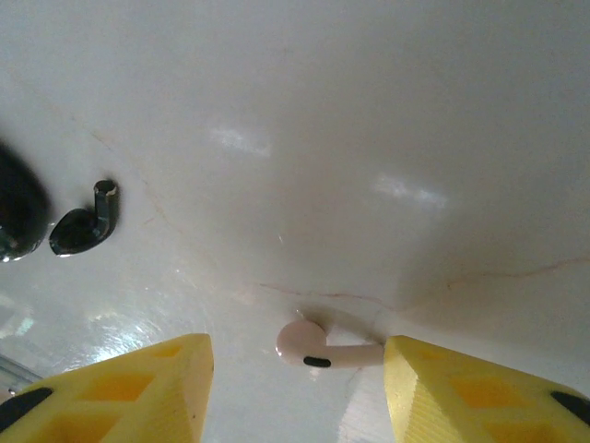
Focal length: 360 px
1. If this photo were rotated 90 degrees clockwise, would the pale pink earbud located at x=301, y=339 be below or above the black earbud located at x=83, y=228?
below
2. After rotating the photo 90 degrees counterclockwise, is the pale pink earbud located at x=301, y=339 higher or lower than the black earbud located at x=83, y=228?
higher
3. A scan reads the image's pixels row by row starting from the top. Which does it reach first, the pale pink earbud located at x=301, y=339 or the black earbud located at x=83, y=228?
the black earbud
